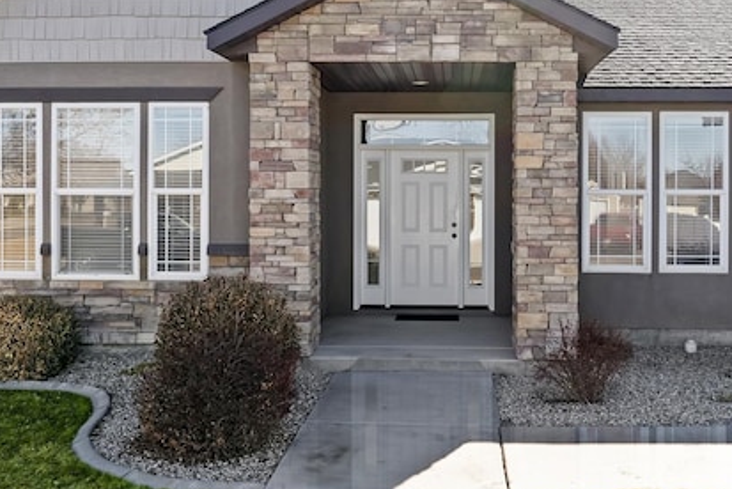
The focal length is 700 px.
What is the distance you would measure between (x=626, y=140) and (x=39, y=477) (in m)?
7.56

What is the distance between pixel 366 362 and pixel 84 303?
3609 mm

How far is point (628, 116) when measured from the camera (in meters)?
8.99

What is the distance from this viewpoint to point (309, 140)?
304 inches

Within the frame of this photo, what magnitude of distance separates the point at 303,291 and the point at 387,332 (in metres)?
1.64

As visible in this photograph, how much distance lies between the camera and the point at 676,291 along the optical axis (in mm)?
9120

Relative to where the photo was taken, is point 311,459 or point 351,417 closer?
point 311,459

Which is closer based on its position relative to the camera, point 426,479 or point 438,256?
point 426,479

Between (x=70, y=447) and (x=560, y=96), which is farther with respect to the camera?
(x=560, y=96)

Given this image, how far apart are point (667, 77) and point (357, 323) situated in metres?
5.21

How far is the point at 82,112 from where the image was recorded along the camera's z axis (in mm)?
8646

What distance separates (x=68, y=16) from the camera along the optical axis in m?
8.62

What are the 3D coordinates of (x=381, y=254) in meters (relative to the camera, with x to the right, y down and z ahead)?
(0.24, 0.14, 10.50)

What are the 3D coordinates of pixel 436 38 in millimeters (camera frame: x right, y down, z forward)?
(760, -2212, 7337)

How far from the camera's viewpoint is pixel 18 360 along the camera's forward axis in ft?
25.5

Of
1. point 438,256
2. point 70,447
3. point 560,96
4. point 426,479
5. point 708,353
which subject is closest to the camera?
point 426,479

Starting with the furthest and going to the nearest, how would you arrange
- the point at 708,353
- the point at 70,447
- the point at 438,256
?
the point at 438,256 → the point at 708,353 → the point at 70,447

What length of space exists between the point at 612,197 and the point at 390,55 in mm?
3716

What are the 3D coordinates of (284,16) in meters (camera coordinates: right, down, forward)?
(-0.88, -2.46, 7.42)

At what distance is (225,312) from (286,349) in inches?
31.2

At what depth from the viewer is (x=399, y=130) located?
10.3 metres

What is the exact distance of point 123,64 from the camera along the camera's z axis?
28.1 feet

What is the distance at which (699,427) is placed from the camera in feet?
20.0
